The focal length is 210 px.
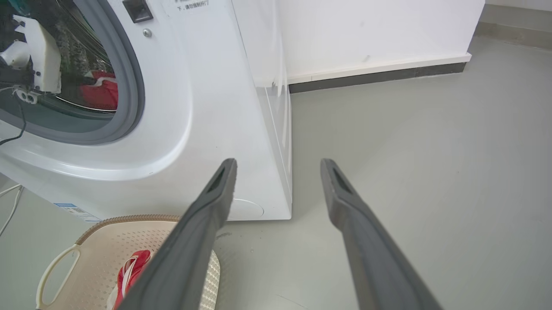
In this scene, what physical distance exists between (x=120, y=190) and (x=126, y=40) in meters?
0.33

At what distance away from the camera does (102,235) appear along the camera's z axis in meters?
0.46

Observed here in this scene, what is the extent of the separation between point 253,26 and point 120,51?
161 millimetres

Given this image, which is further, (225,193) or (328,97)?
(328,97)

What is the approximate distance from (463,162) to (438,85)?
37.1 cm

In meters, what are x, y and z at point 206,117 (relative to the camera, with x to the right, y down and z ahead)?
(-0.091, -0.047, 0.283)

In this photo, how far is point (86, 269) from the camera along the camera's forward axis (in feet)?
1.43

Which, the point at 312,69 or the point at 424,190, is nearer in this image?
the point at 424,190

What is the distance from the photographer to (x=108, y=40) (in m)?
0.23

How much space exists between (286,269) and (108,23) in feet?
1.69

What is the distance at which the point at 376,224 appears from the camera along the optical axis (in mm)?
73

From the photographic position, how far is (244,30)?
0.735ft

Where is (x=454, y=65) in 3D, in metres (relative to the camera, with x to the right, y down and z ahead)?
(0.684, -0.330, 0.777)

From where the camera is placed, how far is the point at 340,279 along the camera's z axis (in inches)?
17.16

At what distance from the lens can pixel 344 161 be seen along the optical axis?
636 mm

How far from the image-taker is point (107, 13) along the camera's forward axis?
212 millimetres

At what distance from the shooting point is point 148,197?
18.13 inches

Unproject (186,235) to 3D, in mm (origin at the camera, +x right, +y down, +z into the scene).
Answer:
(-29, 27, 68)

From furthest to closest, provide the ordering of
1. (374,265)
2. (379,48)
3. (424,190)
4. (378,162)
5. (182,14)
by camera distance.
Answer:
(379,48)
(378,162)
(424,190)
(182,14)
(374,265)

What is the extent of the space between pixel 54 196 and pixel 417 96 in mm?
1137

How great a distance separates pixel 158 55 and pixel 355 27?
70.6 cm

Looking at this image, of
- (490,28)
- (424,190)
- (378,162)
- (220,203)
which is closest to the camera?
(220,203)

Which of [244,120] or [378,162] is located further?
[378,162]
